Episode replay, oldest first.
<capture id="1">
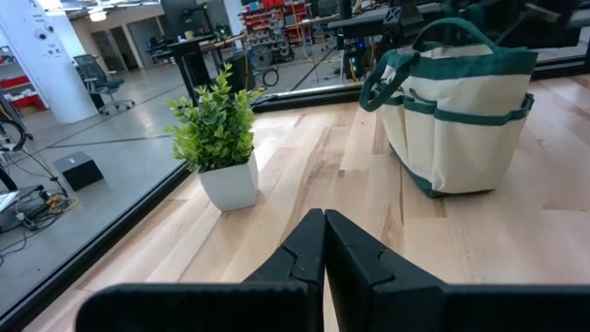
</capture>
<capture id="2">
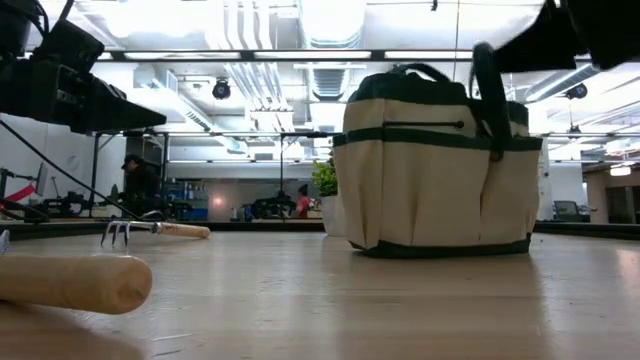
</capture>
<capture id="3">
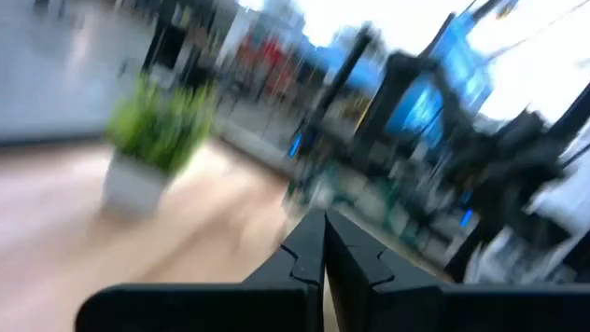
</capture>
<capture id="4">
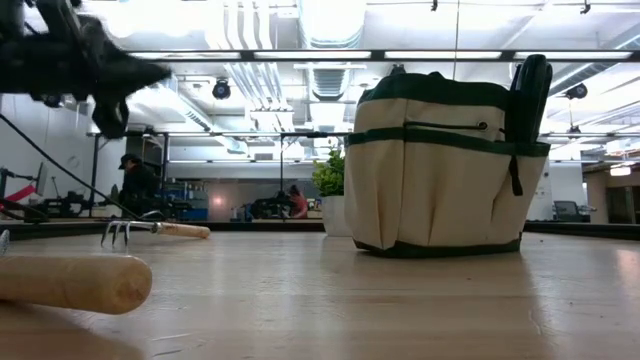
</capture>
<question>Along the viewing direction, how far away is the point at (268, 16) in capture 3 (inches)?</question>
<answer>143.4 inches</answer>
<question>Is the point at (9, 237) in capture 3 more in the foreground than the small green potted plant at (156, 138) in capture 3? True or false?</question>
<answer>true</answer>
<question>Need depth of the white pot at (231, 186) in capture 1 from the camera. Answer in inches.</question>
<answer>14.8 inches</answer>
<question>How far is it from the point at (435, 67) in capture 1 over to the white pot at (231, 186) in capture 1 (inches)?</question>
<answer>10.2 inches</answer>
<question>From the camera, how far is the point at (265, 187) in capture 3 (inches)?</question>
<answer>23.5 inches</answer>
